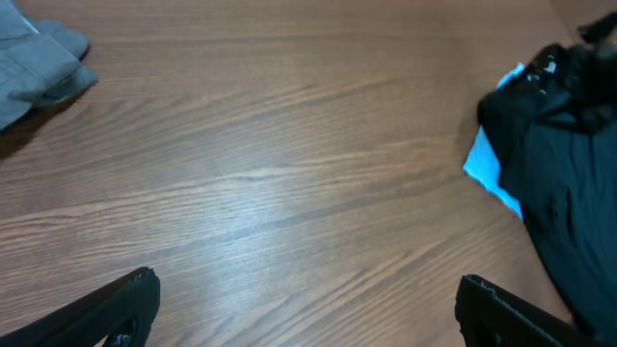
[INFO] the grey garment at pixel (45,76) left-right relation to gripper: left
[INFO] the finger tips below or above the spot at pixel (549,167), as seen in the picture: below
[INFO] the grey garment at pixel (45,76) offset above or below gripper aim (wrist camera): up: 24 millimeters
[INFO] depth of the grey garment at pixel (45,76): 306 millimeters
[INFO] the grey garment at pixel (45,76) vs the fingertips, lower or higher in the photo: higher
